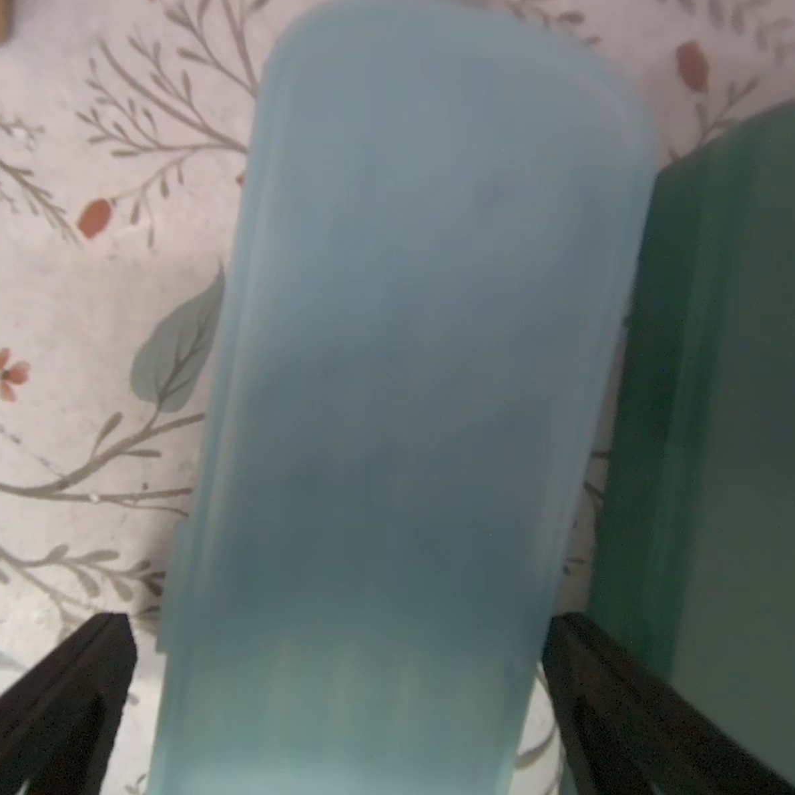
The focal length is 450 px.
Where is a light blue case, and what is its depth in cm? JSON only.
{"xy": [452, 148], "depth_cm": 9.5}
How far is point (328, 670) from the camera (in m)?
0.10
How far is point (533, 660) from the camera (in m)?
0.11
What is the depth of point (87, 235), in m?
0.10
